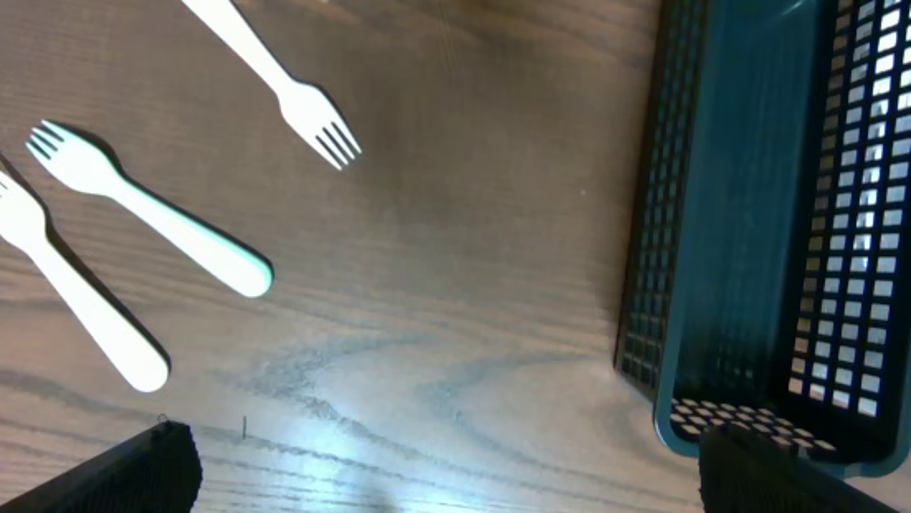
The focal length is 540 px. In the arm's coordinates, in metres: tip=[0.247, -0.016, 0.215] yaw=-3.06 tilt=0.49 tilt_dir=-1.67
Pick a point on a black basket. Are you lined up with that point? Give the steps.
Black basket: pixel (794, 167)
Spot straight below the gripper: (402, 327)
Error right in the picture ≈ 0.247 m
Error up in the picture ≈ 0.101 m
Picture right, in the arm's axes = (cos(yaw), sin(yaw)) = (cos(-3.06), sin(-3.06)) = (-0.997, -0.082)
Picture up, in the arm's axes = (-sin(yaw), cos(yaw)) = (0.082, -0.997)
Move = error right * picture right + error up * picture up = 0.247 * (-0.997, -0.082) + 0.101 * (0.082, -0.997) = (-0.238, -0.121) m
New position = tip + move = (0.247, -0.016) + (-0.238, -0.121) = (0.009, -0.137) m
Distance to move = sqrt((-0.238)^2 + (-0.121)^2) = 0.267 m
Lined up (within 0.02 m)? 0.267 >= 0.02, so no
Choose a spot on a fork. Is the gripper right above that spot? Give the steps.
Fork: pixel (12, 210)
Spot straight below the gripper: (402, 327)
Error right in the picture ≈ -0.221 m
Error up in the picture ≈ 0.065 m
Picture right, in the arm's axes = (cos(yaw), sin(yaw)) = (cos(-3.06), sin(-3.06)) = (-0.997, -0.082)
Picture up, in the arm's axes = (-sin(yaw), cos(yaw)) = (0.082, -0.997)
Move = error right * picture right + error up * picture up = -0.221 * (-0.997, -0.082) + 0.065 * (0.082, -0.997) = (0.226, -0.047) m
New position = tip + move = (0.247, -0.016) + (0.226, -0.047) = (0.473, -0.063) m
Distance to move = sqrt(0.226^2 + (-0.047)^2) = 0.231 m
Lined up (within 0.02 m)? 0.231 >= 0.02, so no
